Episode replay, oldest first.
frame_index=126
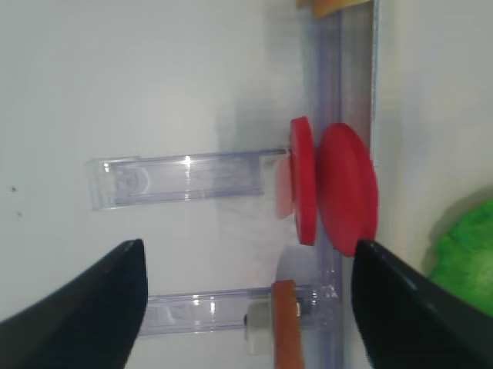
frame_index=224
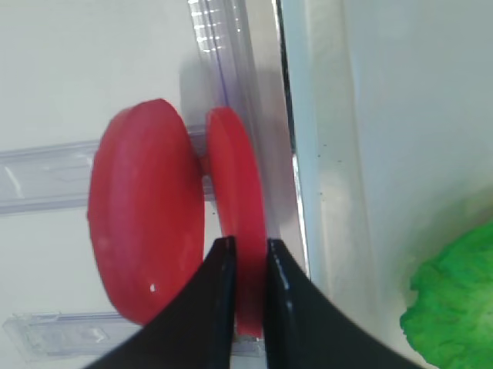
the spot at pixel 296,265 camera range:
9.8 cm.
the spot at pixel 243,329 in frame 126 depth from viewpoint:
31.1 cm.
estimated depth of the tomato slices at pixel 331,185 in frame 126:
21.8 cm.
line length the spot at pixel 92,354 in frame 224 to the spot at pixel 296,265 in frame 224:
22.3 cm.
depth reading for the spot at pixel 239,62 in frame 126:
26.2 cm.
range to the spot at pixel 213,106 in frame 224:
16.8 cm.
